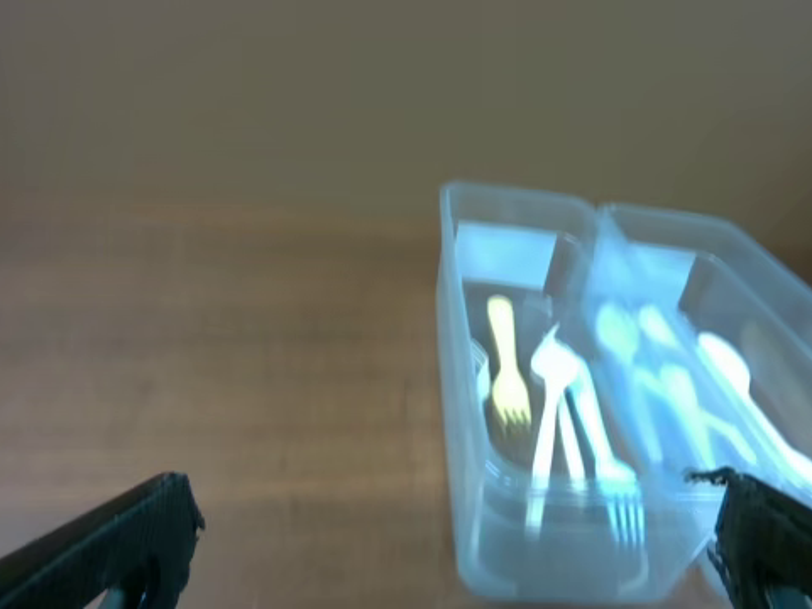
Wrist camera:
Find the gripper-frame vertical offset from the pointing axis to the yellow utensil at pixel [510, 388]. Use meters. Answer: 0.155m down
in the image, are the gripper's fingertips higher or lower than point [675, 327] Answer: Lower
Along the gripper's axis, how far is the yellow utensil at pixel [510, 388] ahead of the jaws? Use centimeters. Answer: 25.8cm
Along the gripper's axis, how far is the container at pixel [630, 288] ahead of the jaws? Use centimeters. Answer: 31.0cm
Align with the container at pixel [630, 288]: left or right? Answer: Right
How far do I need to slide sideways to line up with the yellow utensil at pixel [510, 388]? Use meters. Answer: 0.036m to the right
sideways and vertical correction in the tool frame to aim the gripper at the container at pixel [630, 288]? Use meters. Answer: 0.130m to the right, then 0.100m down
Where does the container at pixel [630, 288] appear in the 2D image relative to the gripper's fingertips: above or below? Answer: Above
